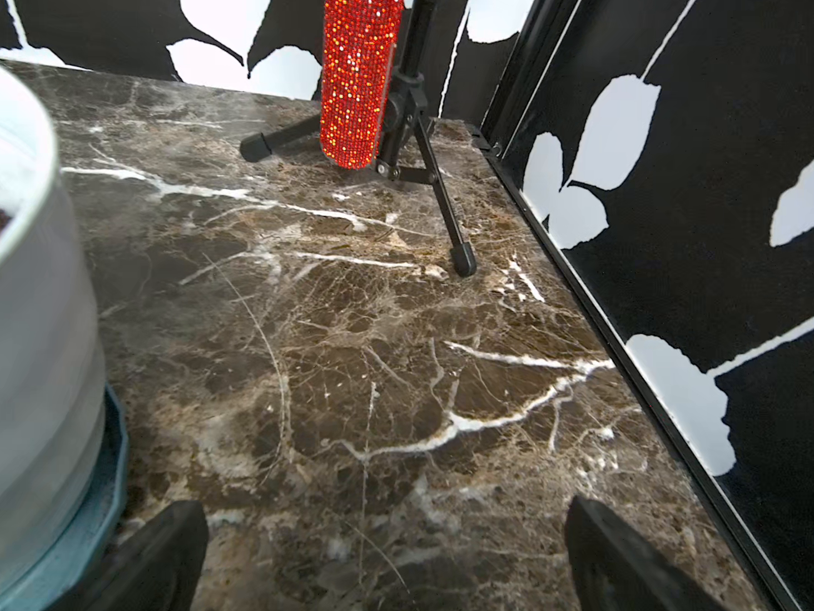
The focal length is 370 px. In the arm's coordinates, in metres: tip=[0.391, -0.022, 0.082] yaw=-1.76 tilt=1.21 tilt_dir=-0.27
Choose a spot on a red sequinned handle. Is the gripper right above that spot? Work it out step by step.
Red sequinned handle: at (361, 60)
Going straight down, the gripper lands at: (347, 567)
Error right in the picture ≈ -0.019 m (measured parallel to the ground, though from here the point appears right of the landing spot)
Error up in the picture ≈ 0.186 m
Picture right, in the arm's axes = (cos(yaw), sin(yaw)) = (cos(-1.76), sin(-1.76)) = (-0.188, -0.982)
Picture up, in the arm's axes = (-sin(yaw), cos(yaw)) = (0.982, -0.188)
Move = error right · picture right + error up · picture up = -0.019 · (-0.188, -0.982) + 0.186 · (0.982, -0.188) = (0.186, -0.016) m
Target = tip + move = (0.391, -0.022) + (0.186, -0.016) = (0.577, -0.038) m
Distance to move = √(0.186² + (-0.016)²) = 0.187 m
Lined up (within 0.02 m)? 0.187 ≥ 0.02, so no
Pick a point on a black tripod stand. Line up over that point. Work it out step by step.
Black tripod stand: at (446, 207)
Going straight down, the gripper lands at: (347, 567)
Error right in the picture ≈ 0.053 m
Error up in the picture ≈ 0.193 m
Picture right, in the arm's axes = (cos(yaw), sin(yaw)) = (cos(-1.76), sin(-1.76)) = (-0.188, -0.982)
Picture up, in the arm's axes = (-sin(yaw), cos(yaw)) = (0.982, -0.188)
Move = error right · picture right + error up · picture up = 0.053 · (-0.188, -0.982) + 0.193 · (0.982, -0.188) = (0.180, -0.088) m
Target = tip + move = (0.391, -0.022) + (0.180, -0.088) = (0.571, -0.110) m
Distance to move = √(0.180² + (-0.088)²) = 0.200 m
Lined up before the move (within 0.02 m)? 0.200 ≥ 0.02, so no
